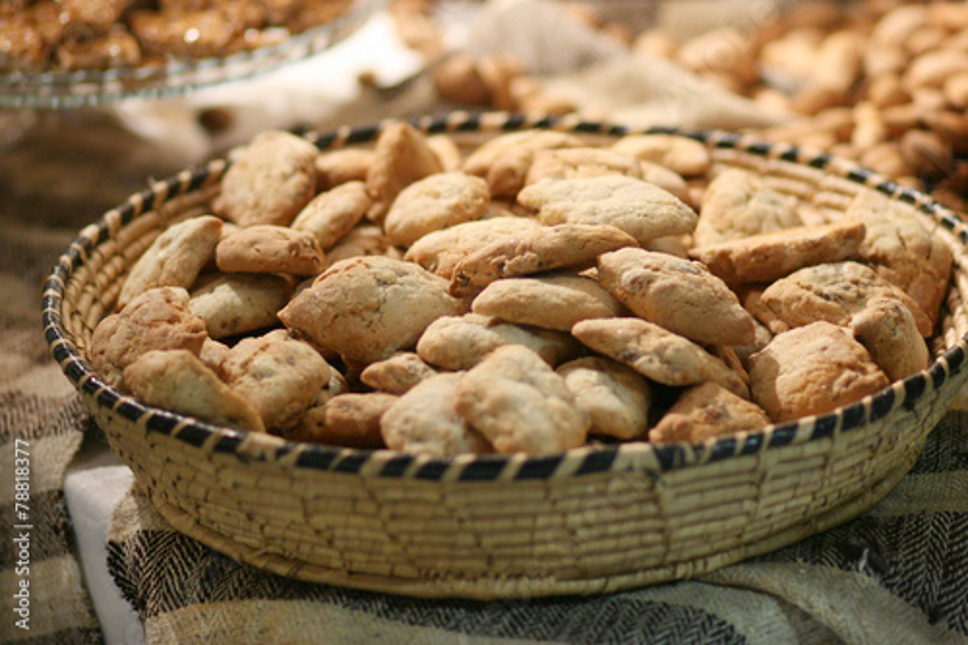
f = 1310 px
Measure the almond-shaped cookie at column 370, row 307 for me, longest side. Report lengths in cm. approximately 6.9 centimeters
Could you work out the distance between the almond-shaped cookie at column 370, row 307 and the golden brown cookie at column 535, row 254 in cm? approximately 6.4 centimeters
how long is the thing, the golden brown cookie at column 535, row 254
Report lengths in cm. approximately 6.7 centimeters
